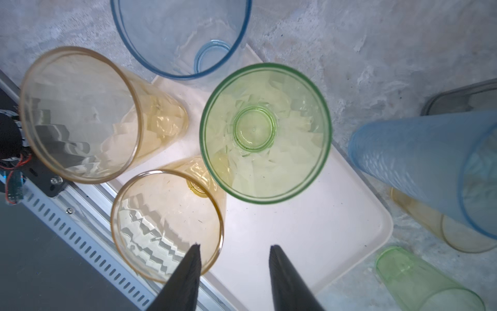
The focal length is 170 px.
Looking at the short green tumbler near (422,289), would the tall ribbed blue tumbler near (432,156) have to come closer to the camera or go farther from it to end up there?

farther

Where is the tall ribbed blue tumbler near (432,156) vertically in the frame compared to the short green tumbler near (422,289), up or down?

up

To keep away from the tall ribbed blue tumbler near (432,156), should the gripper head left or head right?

left

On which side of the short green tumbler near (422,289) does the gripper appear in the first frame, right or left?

left

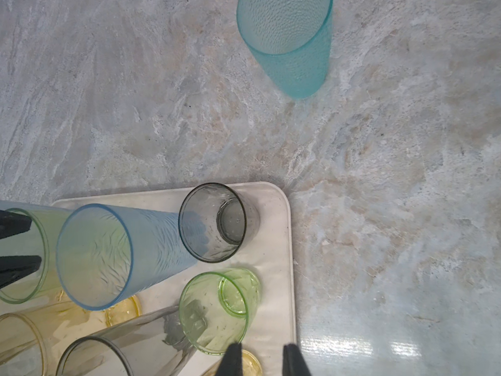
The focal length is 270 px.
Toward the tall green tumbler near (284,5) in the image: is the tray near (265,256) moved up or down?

up

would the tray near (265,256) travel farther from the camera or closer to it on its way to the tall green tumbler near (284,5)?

closer

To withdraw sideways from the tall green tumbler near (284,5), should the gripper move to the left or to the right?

left

